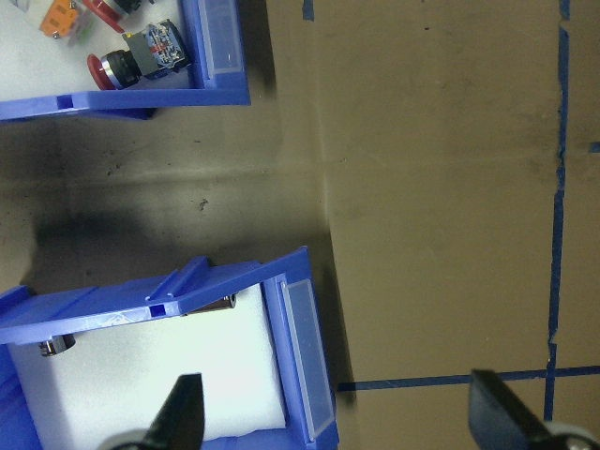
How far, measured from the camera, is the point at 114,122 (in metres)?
0.42

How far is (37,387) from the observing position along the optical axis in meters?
0.44

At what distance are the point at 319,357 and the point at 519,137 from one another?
284 millimetres

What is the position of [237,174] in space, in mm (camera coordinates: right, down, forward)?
(-65, -49, 426)

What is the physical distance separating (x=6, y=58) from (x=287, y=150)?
26.9 cm

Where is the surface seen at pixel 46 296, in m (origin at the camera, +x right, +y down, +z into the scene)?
(-0.257, 0.072, 0.431)

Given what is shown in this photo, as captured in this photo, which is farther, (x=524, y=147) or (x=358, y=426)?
(x=358, y=426)

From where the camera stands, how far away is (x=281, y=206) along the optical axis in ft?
1.42

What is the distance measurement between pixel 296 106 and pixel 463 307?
0.27m

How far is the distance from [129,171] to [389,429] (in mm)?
389

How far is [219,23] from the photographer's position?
0.33 meters

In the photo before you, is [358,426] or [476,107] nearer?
[476,107]

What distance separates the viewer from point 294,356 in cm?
37.7

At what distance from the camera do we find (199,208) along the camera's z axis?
0.43 metres

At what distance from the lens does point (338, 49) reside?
40.4cm

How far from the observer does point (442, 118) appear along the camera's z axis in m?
0.42

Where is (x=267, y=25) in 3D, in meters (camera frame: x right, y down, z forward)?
(-0.033, -0.184, 0.400)

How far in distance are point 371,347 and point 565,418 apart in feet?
0.77

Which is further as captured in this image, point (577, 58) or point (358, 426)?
point (358, 426)

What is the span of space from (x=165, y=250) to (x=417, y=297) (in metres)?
0.26

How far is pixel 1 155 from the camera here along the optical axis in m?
0.42
